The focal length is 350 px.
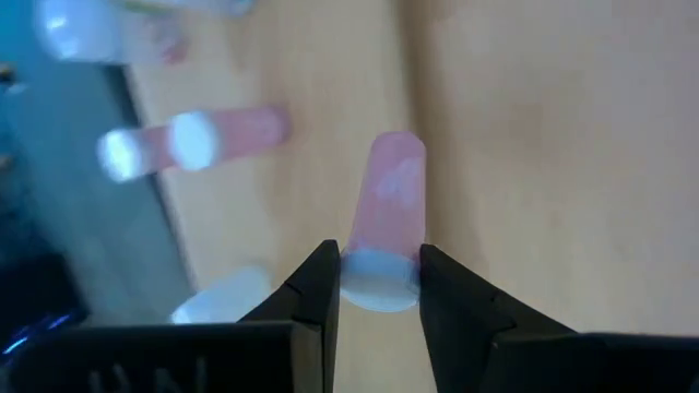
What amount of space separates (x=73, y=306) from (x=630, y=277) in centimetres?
291.5

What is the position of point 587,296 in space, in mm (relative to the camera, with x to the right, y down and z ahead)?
(141, 58, 211)

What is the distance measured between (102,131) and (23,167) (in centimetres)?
88.3

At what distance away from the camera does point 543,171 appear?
200mm

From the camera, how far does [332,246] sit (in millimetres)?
102

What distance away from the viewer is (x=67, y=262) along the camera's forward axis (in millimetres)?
2261

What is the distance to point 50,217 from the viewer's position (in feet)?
7.135

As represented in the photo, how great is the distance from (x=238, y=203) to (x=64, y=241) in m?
2.619

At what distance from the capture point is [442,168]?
0.732 feet

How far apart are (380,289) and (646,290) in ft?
0.616

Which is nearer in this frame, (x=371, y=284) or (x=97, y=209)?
(x=371, y=284)

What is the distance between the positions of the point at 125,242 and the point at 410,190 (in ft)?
7.317

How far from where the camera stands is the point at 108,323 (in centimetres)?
227.0

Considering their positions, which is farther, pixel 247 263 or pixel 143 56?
pixel 247 263

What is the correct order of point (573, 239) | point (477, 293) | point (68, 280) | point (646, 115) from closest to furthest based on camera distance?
point (477, 293) → point (646, 115) → point (573, 239) → point (68, 280)

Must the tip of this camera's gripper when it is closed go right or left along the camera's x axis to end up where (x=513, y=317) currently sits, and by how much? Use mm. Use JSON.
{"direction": "right", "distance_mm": 18}

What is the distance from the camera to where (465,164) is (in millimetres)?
216

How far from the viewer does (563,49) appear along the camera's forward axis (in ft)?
0.589

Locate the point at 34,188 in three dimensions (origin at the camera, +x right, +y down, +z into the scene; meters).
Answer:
(-1.957, -0.070, 2.147)

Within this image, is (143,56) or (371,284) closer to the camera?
(371,284)

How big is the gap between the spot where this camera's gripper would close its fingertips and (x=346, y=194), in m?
0.099

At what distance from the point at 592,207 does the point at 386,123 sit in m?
0.125

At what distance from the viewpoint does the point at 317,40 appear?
184 mm

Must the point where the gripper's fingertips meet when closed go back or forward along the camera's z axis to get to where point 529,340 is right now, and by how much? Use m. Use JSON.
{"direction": "back", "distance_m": 0.063}

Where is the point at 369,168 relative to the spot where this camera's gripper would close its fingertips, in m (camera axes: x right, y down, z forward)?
(-0.004, -0.030, 0.020)

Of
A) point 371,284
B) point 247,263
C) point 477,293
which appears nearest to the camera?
point 477,293

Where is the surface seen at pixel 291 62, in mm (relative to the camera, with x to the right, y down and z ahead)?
(-34, -75, 194)
